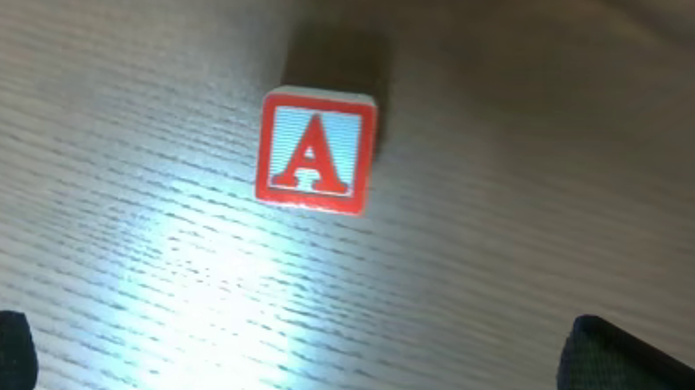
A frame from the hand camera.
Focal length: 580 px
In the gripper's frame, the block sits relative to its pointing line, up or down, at 0.4 in up.
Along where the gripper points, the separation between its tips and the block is 2.6 in.
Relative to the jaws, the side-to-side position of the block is 0.3 in to the right.
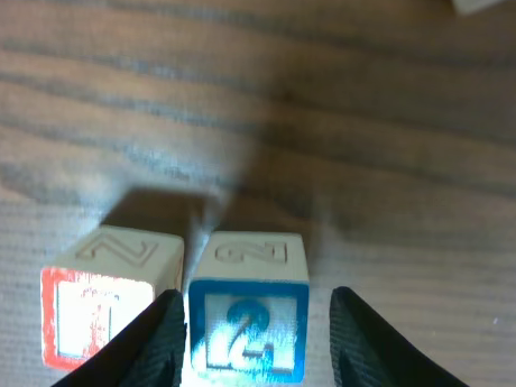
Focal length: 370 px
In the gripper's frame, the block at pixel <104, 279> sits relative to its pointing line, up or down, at 0.4 in up.
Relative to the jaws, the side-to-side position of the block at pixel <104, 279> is 1.5 in to the left.
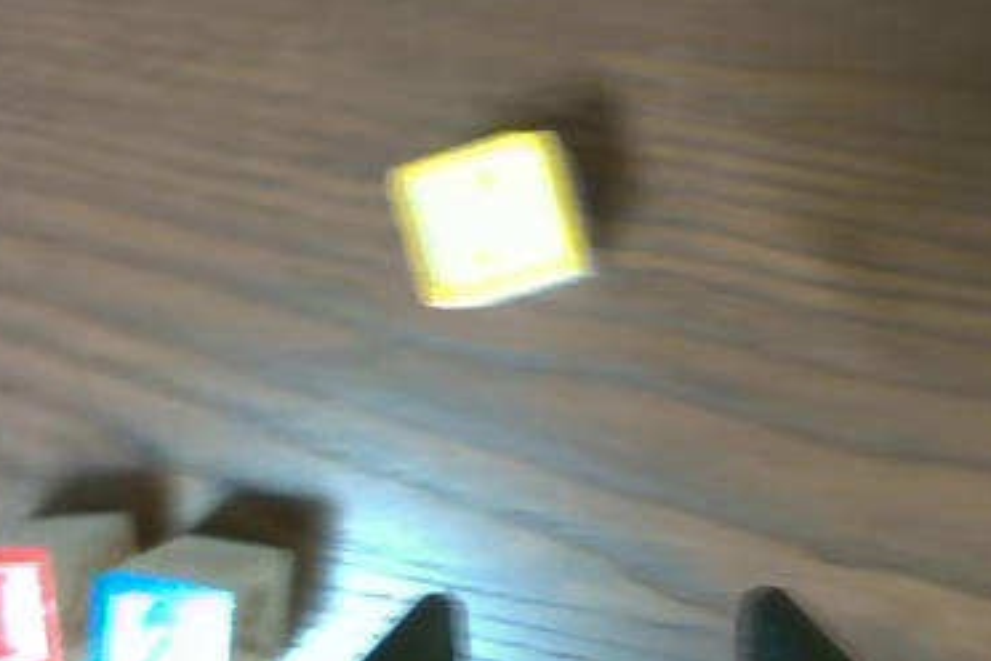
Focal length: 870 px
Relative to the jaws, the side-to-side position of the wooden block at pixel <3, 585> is 5.1 in to the left.
